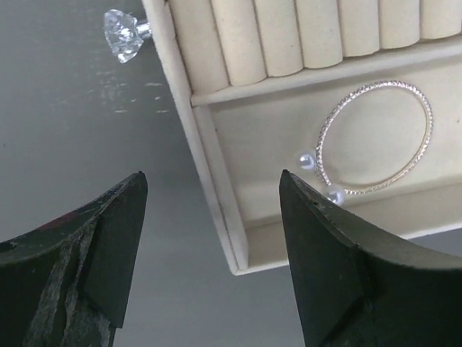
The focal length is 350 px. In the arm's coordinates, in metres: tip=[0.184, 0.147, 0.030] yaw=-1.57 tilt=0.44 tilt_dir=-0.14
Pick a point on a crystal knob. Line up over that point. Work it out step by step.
Crystal knob: pixel (126, 33)
Where the gripper would land: (212, 181)
Gap right in the picture ≈ -0.034 m
Gap up in the picture ≈ 0.057 m
Picture right, in the arm's axes = (cos(yaw), sin(yaw)) = (cos(-1.57), sin(-1.57)) = (0.001, -1.000)
Picture up, in the arm's axes = (-sin(yaw), cos(yaw)) = (1.000, 0.001)
Move = gap right × picture right + gap up × picture up = -0.034 × (0.001, -1.000) + 0.057 × (1.000, 0.001) = (0.057, 0.034) m
Goal = tip + move = (0.184, 0.147) + (0.057, 0.034) = (0.241, 0.181) m
Length of the move = √(0.057² + 0.034²) = 0.066 m
Lined up already (within 0.02 m)? 0.066 ≥ 0.02, so no
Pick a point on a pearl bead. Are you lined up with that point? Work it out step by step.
Pearl bead: pixel (334, 191)
Where the gripper would land: (212, 181)
Gap right in the picture ≈ 0.062 m
Gap up in the picture ≈ -0.018 m
Picture right, in the arm's axes = (cos(yaw), sin(yaw)) = (cos(-1.57), sin(-1.57)) = (0.001, -1.000)
Picture up, in the arm's axes = (-sin(yaw), cos(yaw)) = (1.000, 0.001)
Move = gap right × picture right + gap up × picture up = 0.062 × (0.001, -1.000) + (-0.018) × (1.000, 0.001) = (-0.018, -0.062) m
Goal = tip + move = (0.184, 0.147) + (-0.018, -0.062) = (0.166, 0.085) m
Length of the move = √((-0.018)² + (-0.062)²) = 0.065 m
Lined up (within 0.02 m)? 0.065 ≥ 0.02, so no
